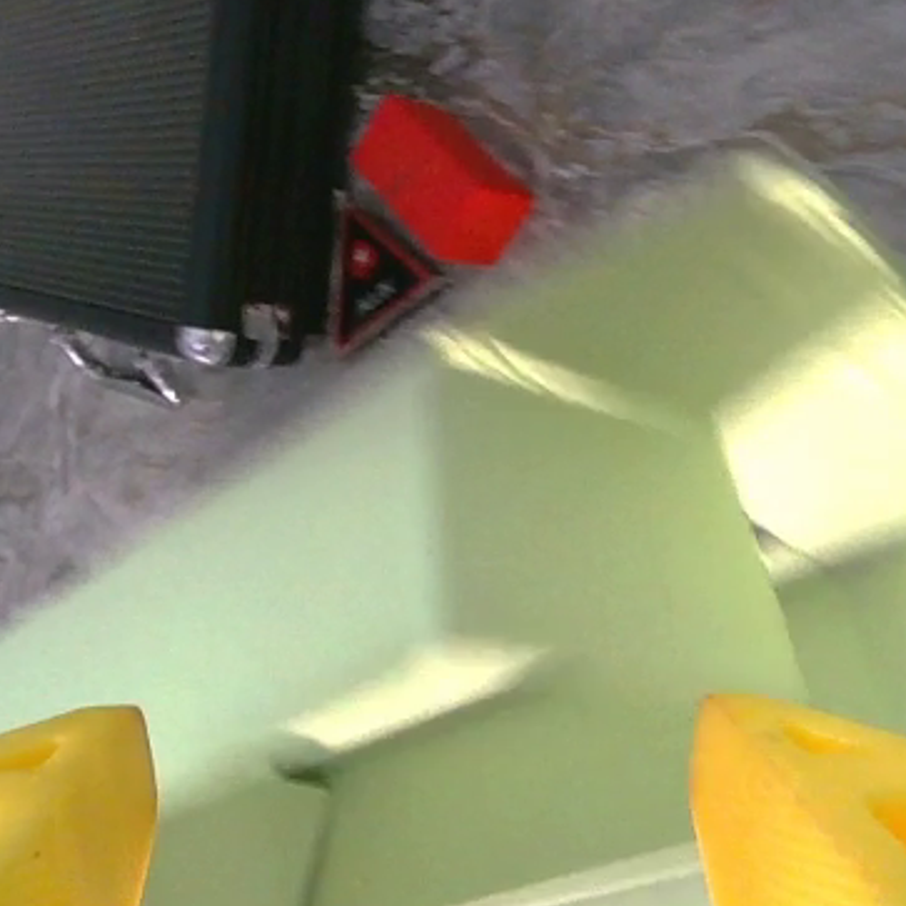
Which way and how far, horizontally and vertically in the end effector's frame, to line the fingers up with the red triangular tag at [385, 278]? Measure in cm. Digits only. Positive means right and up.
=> -1.0, -5.2
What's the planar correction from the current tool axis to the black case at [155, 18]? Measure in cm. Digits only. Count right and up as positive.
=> -10.1, 3.8
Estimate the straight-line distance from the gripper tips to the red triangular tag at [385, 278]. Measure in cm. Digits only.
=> 29.0
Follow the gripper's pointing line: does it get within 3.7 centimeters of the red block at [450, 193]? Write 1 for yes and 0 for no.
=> 1
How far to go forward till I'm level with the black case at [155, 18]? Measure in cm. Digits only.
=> 34.0
